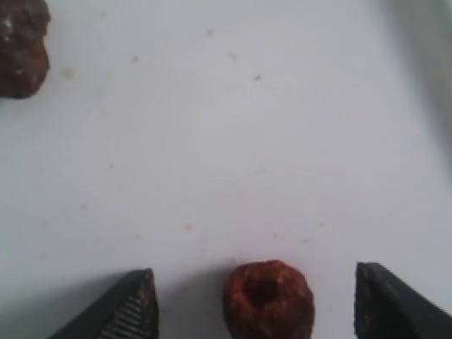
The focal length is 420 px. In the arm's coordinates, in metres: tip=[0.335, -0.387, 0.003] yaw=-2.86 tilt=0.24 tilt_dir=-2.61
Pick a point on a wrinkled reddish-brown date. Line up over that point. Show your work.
Wrinkled reddish-brown date: pixel (268, 295)
Spot straight below the gripper: (254, 297)
Offset right in the image ≈ 0.002 m
Offset up in the image ≈ 0.006 m
Image right, in the arm's axes = (cos(yaw), sin(yaw)) = (cos(-2.86), sin(-2.86)) = (-0.961, -0.278)
Image up, in the arm's axes = (-sin(yaw), cos(yaw)) = (0.278, -0.961)
Move = offset right · image right + offset up · image up = 0.002 · (-0.961, -0.278) + 0.006 · (0.278, -0.961) = (0.000, -0.006) m
Target = tip + move = (0.335, -0.387) + (0.000, -0.006) = (0.335, -0.393) m
Length of the move = √(0.000² + (-0.006)²) = 0.006 m
Lined up to begin with (within 0.02 m)? 0.006 < 0.02, so yes
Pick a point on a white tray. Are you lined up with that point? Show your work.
White tray: pixel (197, 138)
Spot straight below the gripper: (254, 297)
Offset right in the image ≈ -0.013 m
Offset up in the image ≈ 0.044 m
Image right, in the arm's axes = (cos(yaw), sin(yaw)) = (cos(-2.86), sin(-2.86)) = (-0.961, -0.278)
Image up, in the arm's axes = (-sin(yaw), cos(yaw)) = (0.278, -0.961)
Move = offset right · image right + offset up · image up = -0.013 · (-0.961, -0.278) + 0.044 · (0.278, -0.961) = (0.025, -0.039) m
Target = tip + move = (0.335, -0.387) + (0.025, -0.039) = (0.360, -0.426) m
Length of the move = √(0.025² + (-0.039)²) = 0.046 m
Lined up (within 0.02 m)? 0.046 ≥ 0.02, so no
